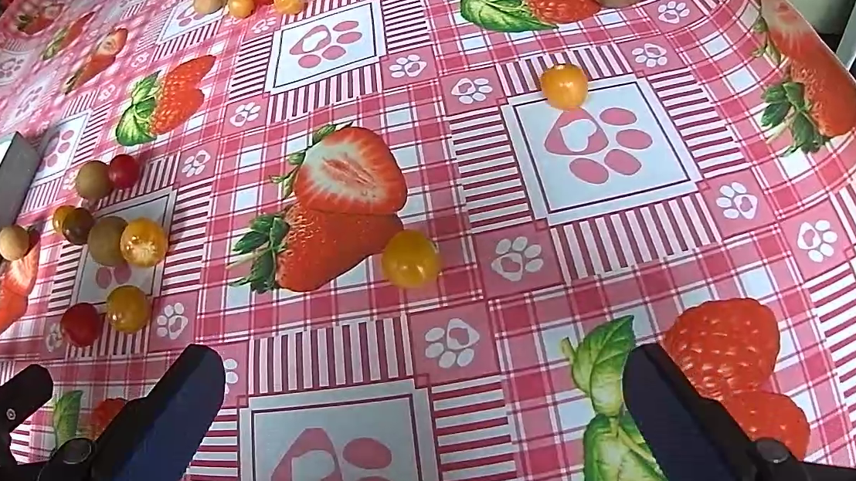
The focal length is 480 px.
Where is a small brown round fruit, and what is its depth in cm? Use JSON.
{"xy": [15, 238], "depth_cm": 24.0}
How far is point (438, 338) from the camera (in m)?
0.17
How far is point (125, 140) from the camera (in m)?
0.28
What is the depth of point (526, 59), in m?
0.23
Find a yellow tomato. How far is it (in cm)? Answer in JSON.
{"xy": [409, 259], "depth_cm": 16.9}
